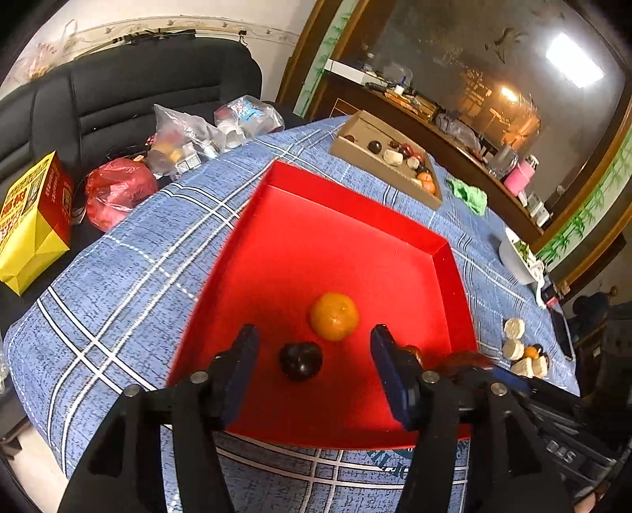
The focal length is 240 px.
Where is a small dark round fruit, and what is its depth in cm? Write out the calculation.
Position in the image: (301, 358)
Edges: (280, 363), (322, 360)
Size in pixels = sqrt((322 - 280)^2 + (363 - 360)^2) = 42 px
True size: about 2.6 cm
Depth = focal length * true size / size in pixels = 240 * 2.6 / 42 = 14.9 cm
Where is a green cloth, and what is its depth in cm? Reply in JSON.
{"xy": [474, 198], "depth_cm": 53.2}
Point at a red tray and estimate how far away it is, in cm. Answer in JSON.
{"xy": [306, 237], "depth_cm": 23.0}
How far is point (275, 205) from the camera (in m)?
0.239
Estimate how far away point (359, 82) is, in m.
0.788
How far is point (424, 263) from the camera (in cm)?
28.0
